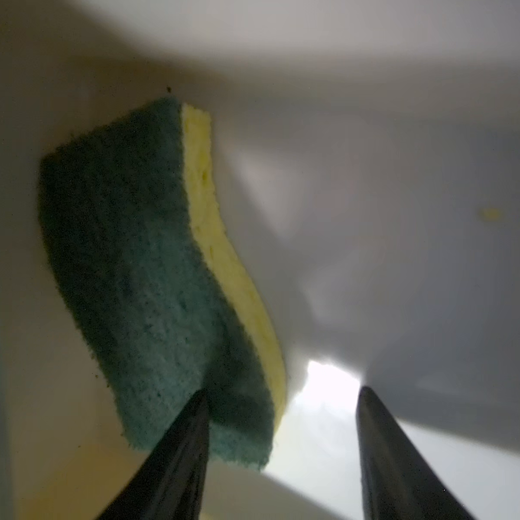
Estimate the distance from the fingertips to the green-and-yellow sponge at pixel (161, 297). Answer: 5.3cm
